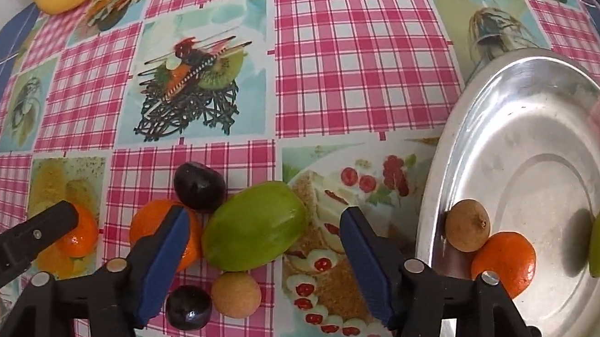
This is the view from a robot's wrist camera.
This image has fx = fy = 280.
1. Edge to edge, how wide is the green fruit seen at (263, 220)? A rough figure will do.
roughly 3 cm
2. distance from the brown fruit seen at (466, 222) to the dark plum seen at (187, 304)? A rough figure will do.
Somewhere around 14 cm.
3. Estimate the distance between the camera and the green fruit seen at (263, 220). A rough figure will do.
12 cm, roughly.
